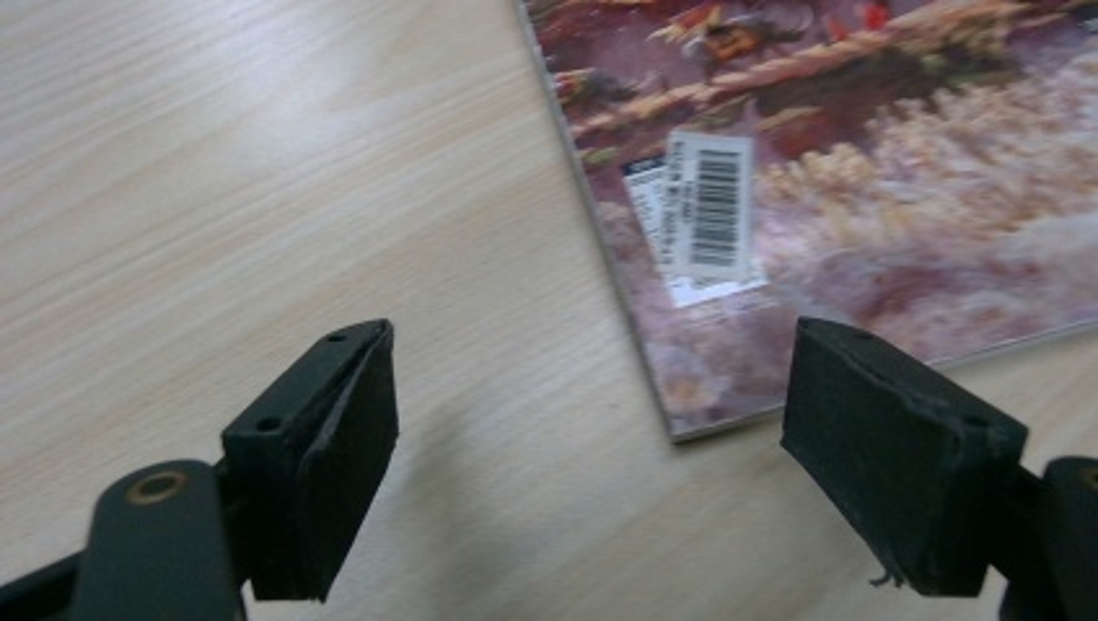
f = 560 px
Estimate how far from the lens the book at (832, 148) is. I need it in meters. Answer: 0.136 meters.
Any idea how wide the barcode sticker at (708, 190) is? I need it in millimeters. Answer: 19 millimeters.
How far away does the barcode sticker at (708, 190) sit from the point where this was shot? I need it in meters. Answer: 0.135 meters.
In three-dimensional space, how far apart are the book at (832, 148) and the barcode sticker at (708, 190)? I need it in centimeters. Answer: 3.3 centimeters.
